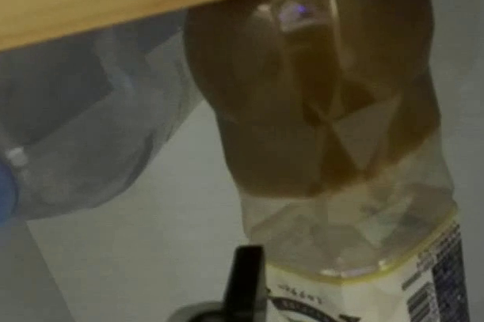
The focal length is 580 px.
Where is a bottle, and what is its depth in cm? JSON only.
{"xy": [306, 51], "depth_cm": 14.3}
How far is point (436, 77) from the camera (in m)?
0.424
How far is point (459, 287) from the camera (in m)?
0.201
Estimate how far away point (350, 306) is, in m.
0.173
